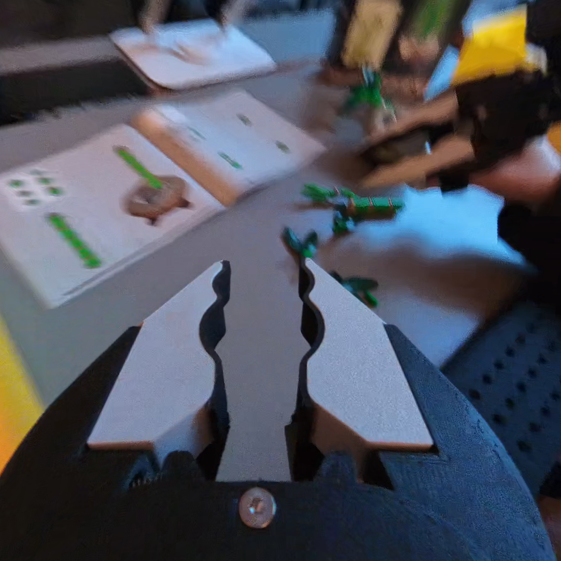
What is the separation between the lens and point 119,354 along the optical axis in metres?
0.082

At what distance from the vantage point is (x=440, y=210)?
0.425 meters

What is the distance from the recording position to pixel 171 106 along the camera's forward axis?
1.353 feet

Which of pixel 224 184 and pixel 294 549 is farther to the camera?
pixel 224 184

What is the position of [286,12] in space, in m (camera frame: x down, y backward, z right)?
(-2.085, -2.511, 0.039)

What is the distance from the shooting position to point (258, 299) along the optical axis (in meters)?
0.297

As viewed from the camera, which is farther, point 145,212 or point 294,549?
point 145,212

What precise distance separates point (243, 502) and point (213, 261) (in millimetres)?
272

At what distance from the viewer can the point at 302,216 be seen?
368 mm

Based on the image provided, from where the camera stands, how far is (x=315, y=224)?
14.44 inches

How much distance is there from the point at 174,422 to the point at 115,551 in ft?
0.078

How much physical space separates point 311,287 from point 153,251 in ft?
0.769

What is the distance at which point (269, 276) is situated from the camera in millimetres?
313

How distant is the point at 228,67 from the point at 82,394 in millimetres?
582

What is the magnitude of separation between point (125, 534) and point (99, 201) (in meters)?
0.343

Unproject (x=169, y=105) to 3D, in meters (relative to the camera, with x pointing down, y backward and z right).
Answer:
(-0.230, -0.413, -0.147)

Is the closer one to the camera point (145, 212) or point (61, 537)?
point (61, 537)

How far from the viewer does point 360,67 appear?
0.540m

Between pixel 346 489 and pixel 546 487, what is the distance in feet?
1.179

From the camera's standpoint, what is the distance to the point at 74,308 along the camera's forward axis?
25.6cm

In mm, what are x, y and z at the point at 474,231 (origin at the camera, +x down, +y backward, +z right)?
(-62, -414, 247)
